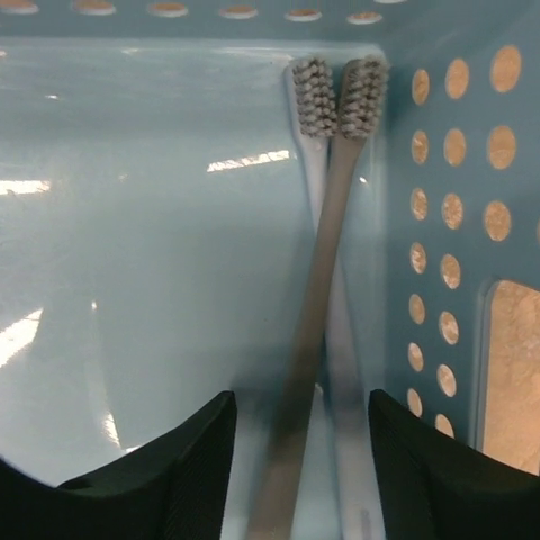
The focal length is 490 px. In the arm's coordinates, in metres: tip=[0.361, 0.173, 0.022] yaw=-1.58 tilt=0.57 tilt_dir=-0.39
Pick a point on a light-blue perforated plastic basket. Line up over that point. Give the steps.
Light-blue perforated plastic basket: at (71, 235)
Spot straight below the gripper: (297, 386)
Offset right in the image: about -0.060 m
Offset up in the image: about 0.049 m
Image right, in the arm's axes = (cos(yaw), sin(yaw)) = (cos(-1.58), sin(-1.58)) = (-0.009, -1.000)
Image up, in the arm's axes = (-sin(yaw), cos(yaw)) = (1.000, -0.009)
Move = offset right * image right + offset up * image up = -0.060 * (-0.009, -1.000) + 0.049 * (1.000, -0.009) = (0.050, 0.060) m
New position = tip + move = (0.361, 0.173) + (0.050, 0.060) = (0.411, 0.233) m
Distance to move = sqrt(0.050^2 + 0.060^2) = 0.078 m
Already lined up (within 0.02 m)? 0.078 >= 0.02, so no
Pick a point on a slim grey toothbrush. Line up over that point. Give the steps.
Slim grey toothbrush: at (366, 72)
Spot straight below the gripper: (297, 386)
Offset right in the image: about 0.018 m
Offset up in the image: about 0.091 m
Image right, in the arm's axes = (cos(yaw), sin(yaw)) = (cos(-1.58), sin(-1.58)) = (-0.009, -1.000)
Image up, in the arm's axes = (-sin(yaw), cos(yaw)) = (1.000, -0.009)
Move = offset right * image right + offset up * image up = 0.018 * (-0.009, -1.000) + 0.091 * (1.000, -0.009) = (0.091, -0.019) m
New position = tip + move = (0.361, 0.173) + (0.091, -0.019) = (0.452, 0.154) m
Distance to move = sqrt(0.091^2 + (-0.019)^2) = 0.093 m
Already lined up (within 0.02 m)? 0.093 >= 0.02, so no
